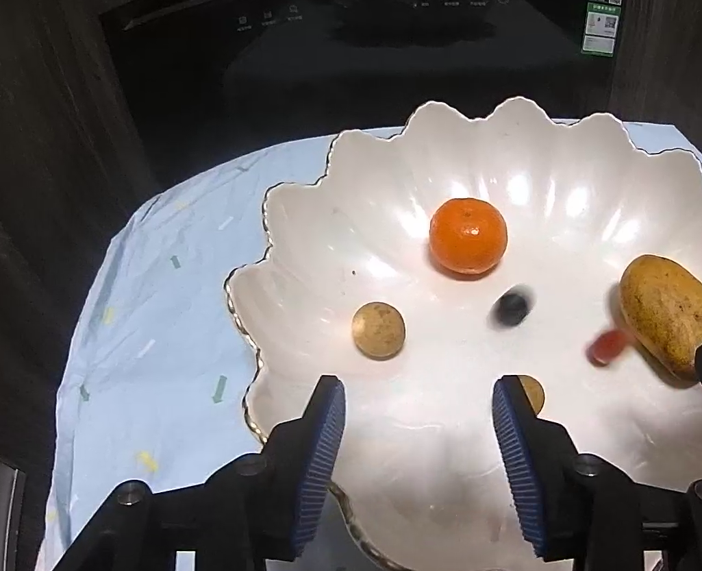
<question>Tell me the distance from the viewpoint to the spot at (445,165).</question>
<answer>25.8 centimetres</answer>
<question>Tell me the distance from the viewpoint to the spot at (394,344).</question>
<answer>20.2 centimetres</answer>
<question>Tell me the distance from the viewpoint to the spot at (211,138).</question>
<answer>47.7 centimetres</answer>
